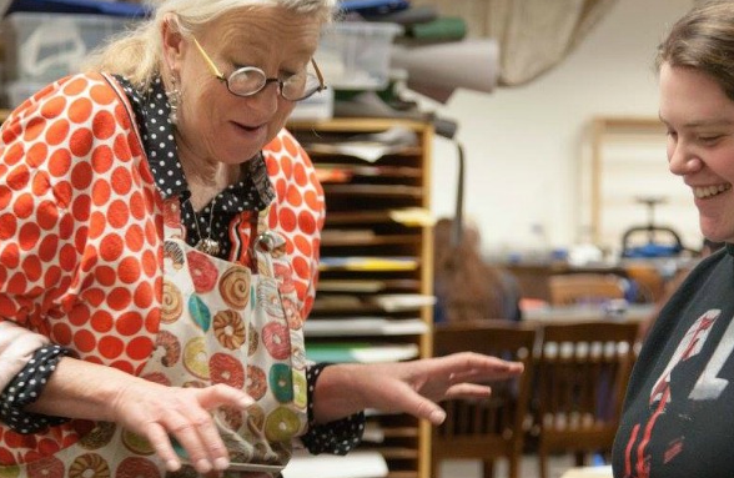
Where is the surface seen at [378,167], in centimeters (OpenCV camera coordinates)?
(3, -20, 380)

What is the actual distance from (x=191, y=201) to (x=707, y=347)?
2.41 ft

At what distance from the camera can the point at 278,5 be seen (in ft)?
5.72

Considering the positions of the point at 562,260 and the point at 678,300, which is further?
the point at 562,260

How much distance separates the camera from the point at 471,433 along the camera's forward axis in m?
5.92

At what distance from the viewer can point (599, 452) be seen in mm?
7209

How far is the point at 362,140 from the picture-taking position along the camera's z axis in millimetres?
3776

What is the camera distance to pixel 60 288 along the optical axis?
67.5 inches

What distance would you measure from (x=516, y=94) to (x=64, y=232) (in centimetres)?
968

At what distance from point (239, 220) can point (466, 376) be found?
384 mm

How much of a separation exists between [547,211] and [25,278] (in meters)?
9.92

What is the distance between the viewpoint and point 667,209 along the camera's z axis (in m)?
11.7

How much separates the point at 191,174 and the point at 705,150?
741 millimetres

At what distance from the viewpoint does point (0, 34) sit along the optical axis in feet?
12.4

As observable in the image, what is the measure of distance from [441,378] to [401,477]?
1.98 metres

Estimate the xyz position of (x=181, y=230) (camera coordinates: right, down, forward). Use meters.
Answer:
(-0.24, -0.01, 1.79)

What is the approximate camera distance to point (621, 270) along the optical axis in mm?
9356

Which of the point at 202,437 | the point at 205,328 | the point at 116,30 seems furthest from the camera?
the point at 116,30

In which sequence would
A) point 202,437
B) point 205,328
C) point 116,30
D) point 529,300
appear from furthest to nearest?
point 529,300, point 116,30, point 205,328, point 202,437

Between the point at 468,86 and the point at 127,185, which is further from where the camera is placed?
the point at 468,86

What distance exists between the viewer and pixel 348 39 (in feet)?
12.1

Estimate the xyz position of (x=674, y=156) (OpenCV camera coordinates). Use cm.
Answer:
(32, -9, 142)

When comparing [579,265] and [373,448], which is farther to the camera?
[579,265]
